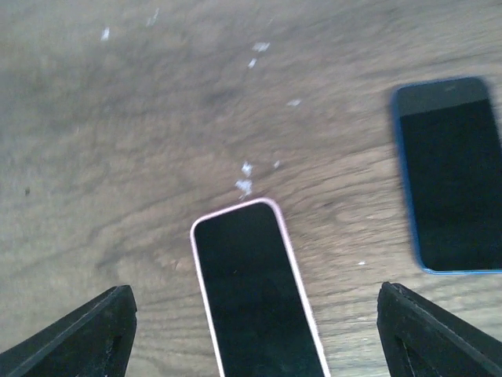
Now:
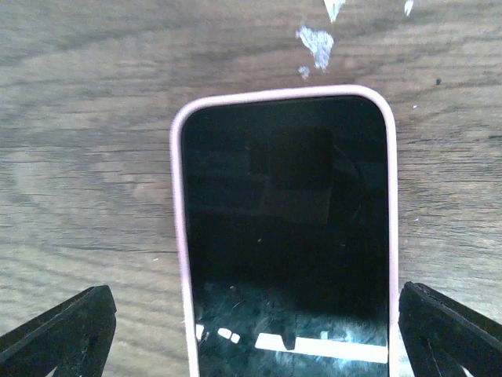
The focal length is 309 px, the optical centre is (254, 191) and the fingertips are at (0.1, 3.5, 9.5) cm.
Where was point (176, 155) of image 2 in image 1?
[194, 244]
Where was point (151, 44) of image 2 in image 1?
[177, 200]
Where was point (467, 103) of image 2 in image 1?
[310, 194]
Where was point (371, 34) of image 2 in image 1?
[264, 177]
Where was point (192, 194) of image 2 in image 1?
[203, 260]
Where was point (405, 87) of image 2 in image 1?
[283, 194]
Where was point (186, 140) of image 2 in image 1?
[197, 235]
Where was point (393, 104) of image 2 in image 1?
[280, 201]
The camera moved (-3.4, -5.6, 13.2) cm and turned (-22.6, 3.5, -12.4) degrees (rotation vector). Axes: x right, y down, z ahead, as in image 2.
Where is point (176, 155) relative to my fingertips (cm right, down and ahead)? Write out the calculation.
Same point in image 1: (194, 244)
Lens distortion: small
With the camera's turn undone = (194, 244) rotated by (22.6, -3.5, 12.4) degrees = (176, 104)
Parallax in y = 104 − 155 = -51 px
Pixels from centre = 104 − 191 = -87 px
Depth = (focal length × move down − pixels from centre × move ahead) ÷ parallax = (309 × (-5.6) − (-87) × 13.2) ÷ (-51) = (-1730.4 − (-1148.4)) ÷ (-51) = -582 ÷ (-51) = 11.4 cm
Right of the camera = (x − centre x) × depth ÷ focal length = (176 − 254) × 11.4 ÷ 309 = -2.9 cm
Down from the camera = (y − centre y) × depth ÷ focal length = (155 − 191) × 11.4 ÷ 309 = -1.3 cm
Offset = (right, down, depth) − fingertips = (-2.9, -1.3, 11.4) − (0.1, 3.5, 9.5) = (-3.0, -4.8, 1.9) cm
Is that point where the fingertips would close? no
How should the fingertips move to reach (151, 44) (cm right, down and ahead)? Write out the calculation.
Same point in image 1: (177, 200)
Lens distortion: small
With the camera's turn undone = (177, 200) rotated by (22.6, -3.5, 12.4) degrees = (163, 51)
Parallax in x = 163 − 151 = 12 px
Pixels from centre = 163 − 254 = -91 px
Depth = (focal length × move right − pixels from centre × move ahead) ÷ parallax = (309 × (-3.4) − (-91) × 13.2) ÷ 12 = (-1050.6 − (-1201.2)) ÷ 12 = 150.6 ÷ 12 = 12.5 cm
Right of the camera = (x − centre x) × depth ÷ focal length = (151 − 254) × 12.5 ÷ 309 = -4.2 cm
Down from the camera = (y − centre y) × depth ÷ focal length = (44 − 191) × 12.5 ÷ 309 = -5.9 cm
Offset = (right, down, depth) − fingertips = (-4.2, -5.9, 12.5) − (0.1, 3.5, 9.5) = (-4.3, -9.4, 3.0) cm
Is that point where the fingertips would close? no
